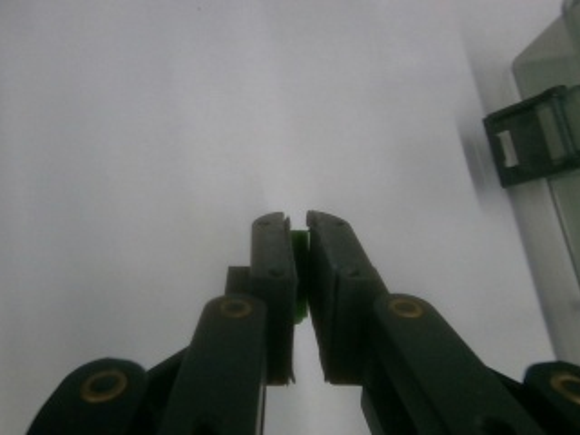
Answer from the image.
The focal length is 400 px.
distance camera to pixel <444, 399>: 5 cm.
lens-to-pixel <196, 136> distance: 15 cm.
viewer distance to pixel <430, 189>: 15 cm.
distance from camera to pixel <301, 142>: 15 cm.
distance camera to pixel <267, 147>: 15 cm.
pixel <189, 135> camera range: 15 cm.
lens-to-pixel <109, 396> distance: 5 cm.
